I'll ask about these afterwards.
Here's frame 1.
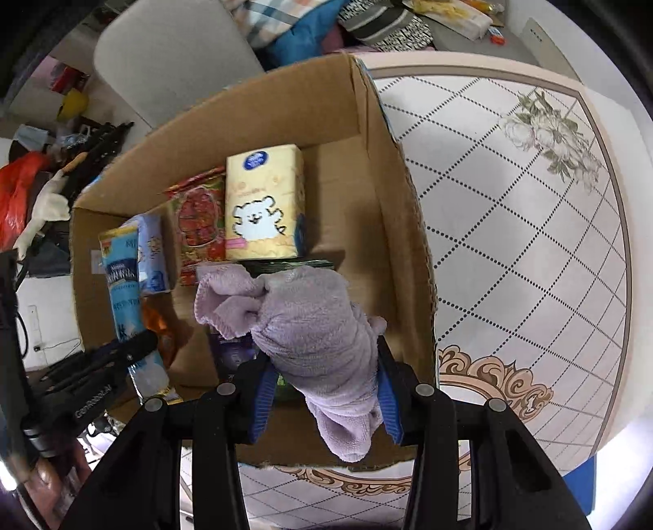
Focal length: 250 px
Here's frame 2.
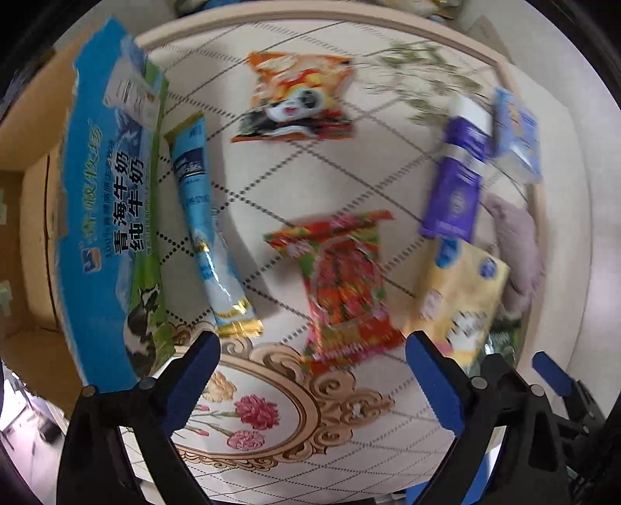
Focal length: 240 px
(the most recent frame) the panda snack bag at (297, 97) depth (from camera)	0.120 metres
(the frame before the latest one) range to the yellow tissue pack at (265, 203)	0.184 metres
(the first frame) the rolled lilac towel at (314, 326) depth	0.093 metres
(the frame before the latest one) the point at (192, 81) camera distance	0.468 metres
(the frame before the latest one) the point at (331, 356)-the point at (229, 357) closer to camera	the point at (331, 356)
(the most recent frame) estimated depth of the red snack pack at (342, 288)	0.159 metres
